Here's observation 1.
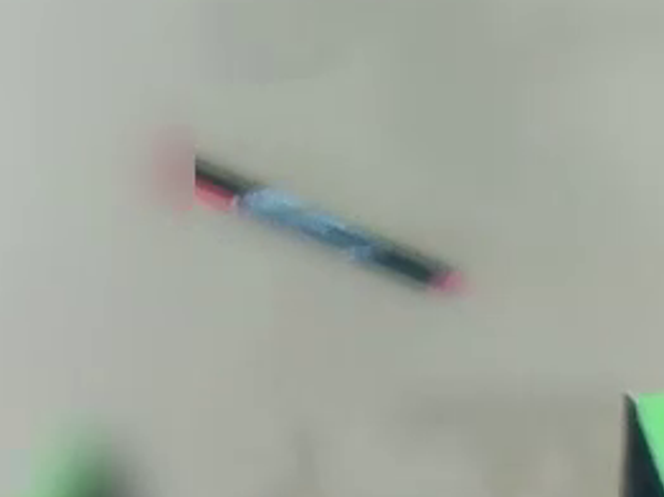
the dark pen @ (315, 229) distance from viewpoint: 359 millimeters.
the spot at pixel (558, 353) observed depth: 335 millimeters.
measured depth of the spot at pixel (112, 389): 368 millimeters.
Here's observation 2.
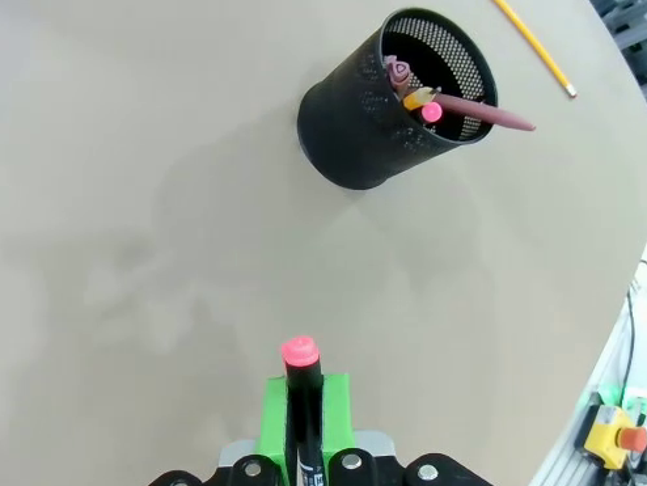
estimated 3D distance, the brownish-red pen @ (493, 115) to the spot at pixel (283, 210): 138 millimeters.
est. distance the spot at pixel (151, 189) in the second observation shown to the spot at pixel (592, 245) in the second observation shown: 430 millimeters.
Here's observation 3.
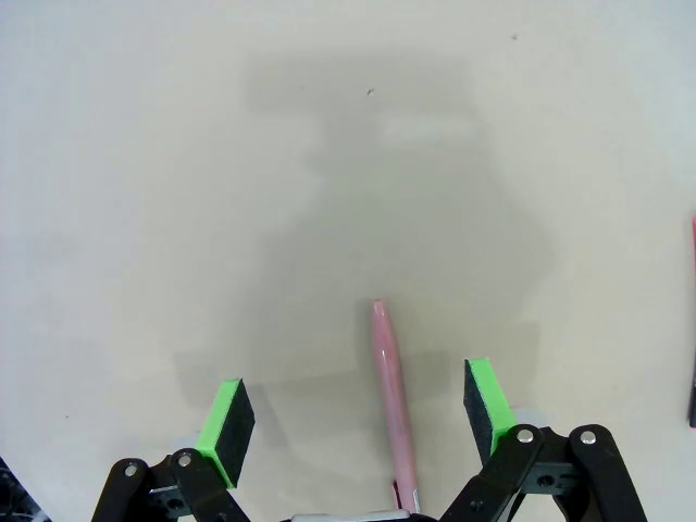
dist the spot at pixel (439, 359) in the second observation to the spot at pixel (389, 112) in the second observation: 190 millimeters.
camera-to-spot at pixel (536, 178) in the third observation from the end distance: 352 millimeters.
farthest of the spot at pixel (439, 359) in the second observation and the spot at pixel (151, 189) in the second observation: The spot at pixel (439, 359) in the second observation.
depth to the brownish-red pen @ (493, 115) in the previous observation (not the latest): 240 millimeters.
